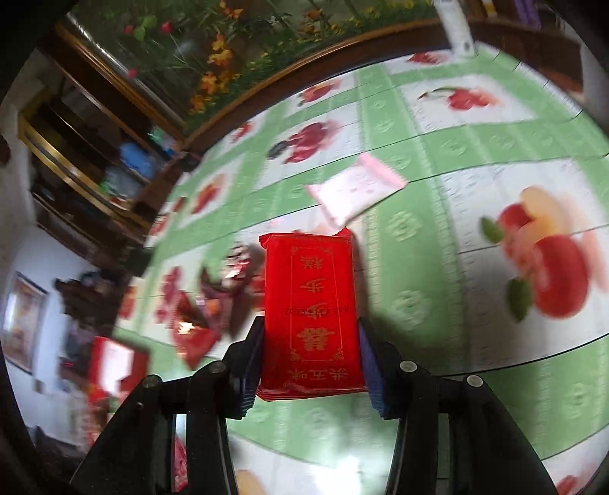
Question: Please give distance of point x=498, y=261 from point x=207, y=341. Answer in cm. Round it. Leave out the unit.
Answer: 20

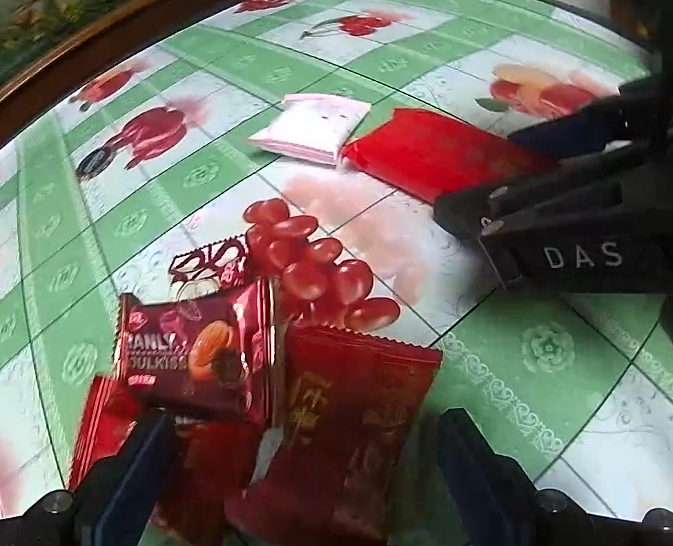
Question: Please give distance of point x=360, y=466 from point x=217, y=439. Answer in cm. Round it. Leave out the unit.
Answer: 4

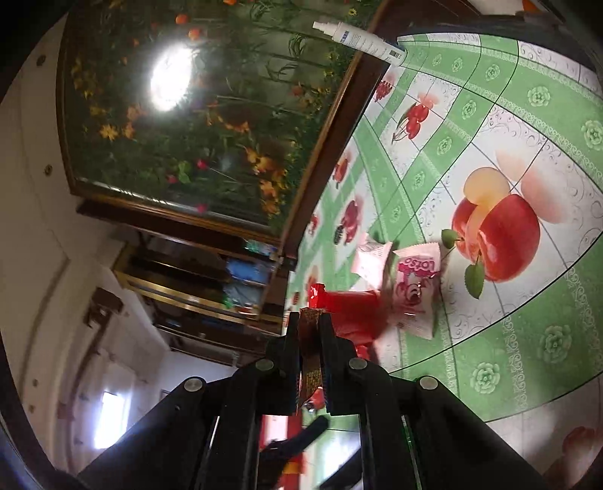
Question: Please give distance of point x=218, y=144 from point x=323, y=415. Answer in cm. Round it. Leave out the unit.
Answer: 140

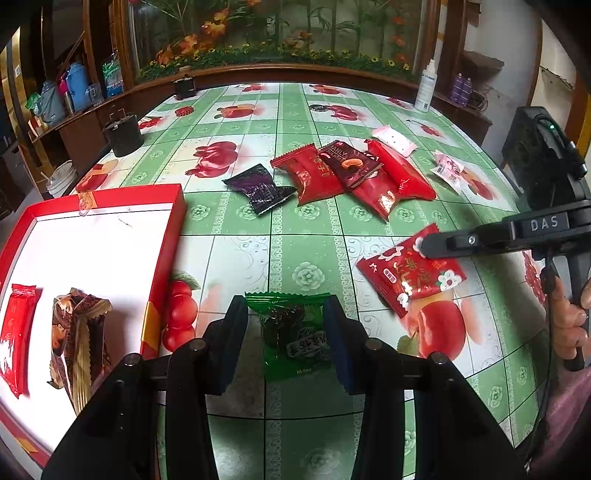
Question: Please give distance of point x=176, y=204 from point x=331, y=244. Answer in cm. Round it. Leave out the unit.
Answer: 13

